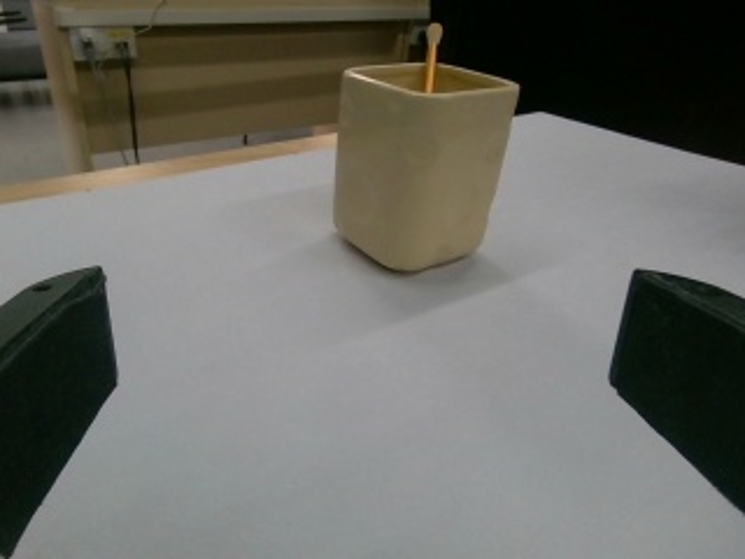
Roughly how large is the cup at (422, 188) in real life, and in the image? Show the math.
Real span ~ 10.8 cm
Edges: (416, 272), (429, 93)
Apparent span = sqrt((429 - 416)**2 + (272 - 93)**2) = 179 px
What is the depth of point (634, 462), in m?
0.21
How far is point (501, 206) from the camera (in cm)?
42.1
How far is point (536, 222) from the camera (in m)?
0.40
